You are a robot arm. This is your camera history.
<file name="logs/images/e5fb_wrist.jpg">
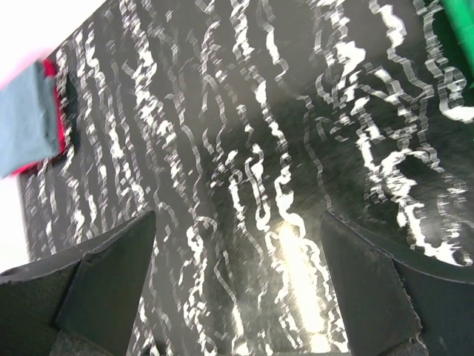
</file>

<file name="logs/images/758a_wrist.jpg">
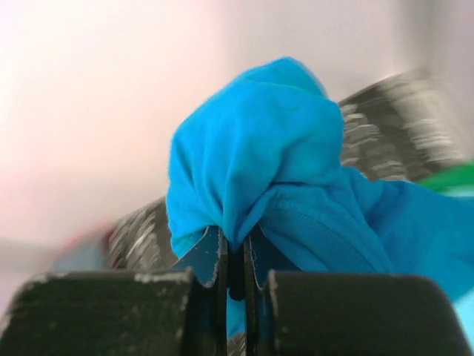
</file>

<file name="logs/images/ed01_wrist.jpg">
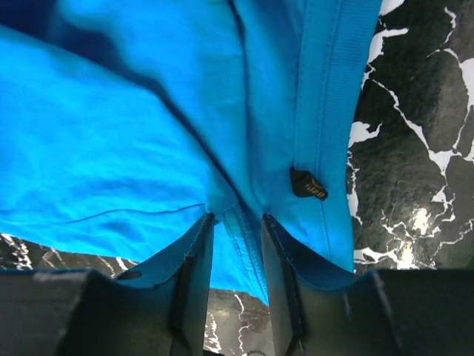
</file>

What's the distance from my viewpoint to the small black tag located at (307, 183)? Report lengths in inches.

4.9

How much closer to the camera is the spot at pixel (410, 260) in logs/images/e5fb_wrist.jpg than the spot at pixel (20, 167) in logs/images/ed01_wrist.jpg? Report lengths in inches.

2.5

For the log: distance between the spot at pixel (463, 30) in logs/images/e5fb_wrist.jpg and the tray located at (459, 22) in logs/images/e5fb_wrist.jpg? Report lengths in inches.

0.5

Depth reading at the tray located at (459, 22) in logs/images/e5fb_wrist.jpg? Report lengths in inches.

11.6

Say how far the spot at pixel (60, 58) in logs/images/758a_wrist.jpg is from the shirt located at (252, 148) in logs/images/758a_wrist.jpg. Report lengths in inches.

17.2

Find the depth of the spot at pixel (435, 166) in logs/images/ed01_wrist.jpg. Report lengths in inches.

4.6

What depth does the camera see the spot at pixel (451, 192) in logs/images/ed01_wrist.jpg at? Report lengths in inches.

4.8

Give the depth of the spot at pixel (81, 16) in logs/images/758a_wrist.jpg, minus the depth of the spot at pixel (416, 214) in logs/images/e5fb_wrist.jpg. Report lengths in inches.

2.6

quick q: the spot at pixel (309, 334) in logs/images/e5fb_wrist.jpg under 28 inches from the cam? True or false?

true

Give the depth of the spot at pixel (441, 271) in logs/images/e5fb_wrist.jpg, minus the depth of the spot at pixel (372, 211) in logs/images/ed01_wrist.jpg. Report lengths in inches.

-2.6

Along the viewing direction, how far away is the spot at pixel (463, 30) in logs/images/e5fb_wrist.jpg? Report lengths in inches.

11.4

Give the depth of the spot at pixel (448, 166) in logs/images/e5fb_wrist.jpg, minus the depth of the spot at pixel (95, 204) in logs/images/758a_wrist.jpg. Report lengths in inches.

-19.2

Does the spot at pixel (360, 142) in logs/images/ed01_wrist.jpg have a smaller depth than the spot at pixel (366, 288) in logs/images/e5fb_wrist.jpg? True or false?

false

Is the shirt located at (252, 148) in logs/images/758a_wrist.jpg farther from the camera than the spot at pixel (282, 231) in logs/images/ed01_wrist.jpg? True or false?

true

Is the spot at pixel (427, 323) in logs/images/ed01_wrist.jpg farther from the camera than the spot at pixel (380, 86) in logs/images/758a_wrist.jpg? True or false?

false

